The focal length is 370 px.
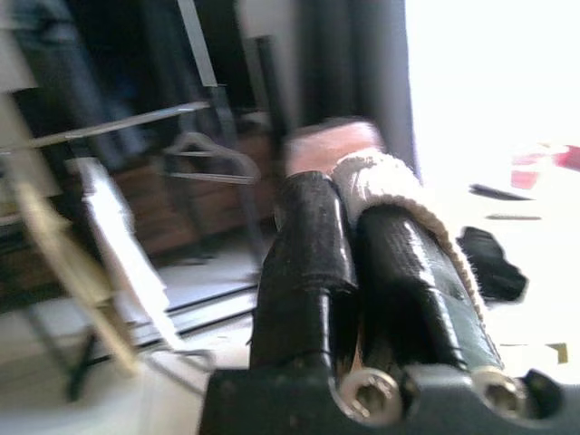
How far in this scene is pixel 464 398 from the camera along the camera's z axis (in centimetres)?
5.4

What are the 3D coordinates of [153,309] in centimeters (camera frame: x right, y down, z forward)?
(-35.9, 25.0, 94.5)

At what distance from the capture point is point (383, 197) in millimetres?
70

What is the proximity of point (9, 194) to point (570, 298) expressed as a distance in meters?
1.182

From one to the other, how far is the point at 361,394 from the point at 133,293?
0.972 meters

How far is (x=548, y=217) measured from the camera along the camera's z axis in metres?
0.736

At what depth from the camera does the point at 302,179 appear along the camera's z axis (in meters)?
0.076

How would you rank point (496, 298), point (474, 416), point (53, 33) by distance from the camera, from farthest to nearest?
point (53, 33), point (496, 298), point (474, 416)

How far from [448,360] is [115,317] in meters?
1.083

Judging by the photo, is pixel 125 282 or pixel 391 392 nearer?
pixel 391 392

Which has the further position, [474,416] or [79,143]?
[79,143]

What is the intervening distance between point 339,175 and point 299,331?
0.033 meters

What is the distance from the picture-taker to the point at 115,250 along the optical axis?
887mm

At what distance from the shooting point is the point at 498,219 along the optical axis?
770 mm

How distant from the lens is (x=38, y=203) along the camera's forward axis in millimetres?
898

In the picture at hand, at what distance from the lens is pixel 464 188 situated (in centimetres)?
91.6

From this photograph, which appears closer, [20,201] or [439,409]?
[439,409]

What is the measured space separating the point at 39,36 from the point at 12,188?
1.221 feet

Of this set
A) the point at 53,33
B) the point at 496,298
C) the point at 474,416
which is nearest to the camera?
the point at 474,416

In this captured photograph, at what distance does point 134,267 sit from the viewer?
907 millimetres

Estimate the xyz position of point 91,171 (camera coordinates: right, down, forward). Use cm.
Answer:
(-51.6, -10.7, 93.3)

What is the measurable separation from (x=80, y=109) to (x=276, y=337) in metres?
1.091

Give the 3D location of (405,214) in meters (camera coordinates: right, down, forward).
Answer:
(0.021, 0.000, 0.068)
